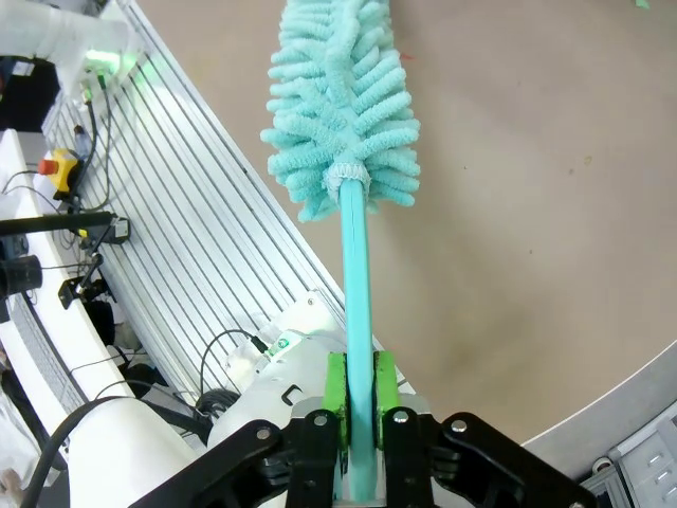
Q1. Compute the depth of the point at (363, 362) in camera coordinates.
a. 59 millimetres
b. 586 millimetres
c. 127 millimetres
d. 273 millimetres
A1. c. 127 millimetres

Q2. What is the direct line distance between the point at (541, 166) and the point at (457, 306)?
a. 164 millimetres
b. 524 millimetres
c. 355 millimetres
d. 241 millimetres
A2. a. 164 millimetres

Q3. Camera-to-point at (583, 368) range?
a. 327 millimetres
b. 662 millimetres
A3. a. 327 millimetres

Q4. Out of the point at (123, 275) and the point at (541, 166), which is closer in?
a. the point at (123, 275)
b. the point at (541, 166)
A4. b. the point at (541, 166)

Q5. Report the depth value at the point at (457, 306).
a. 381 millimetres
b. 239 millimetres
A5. a. 381 millimetres

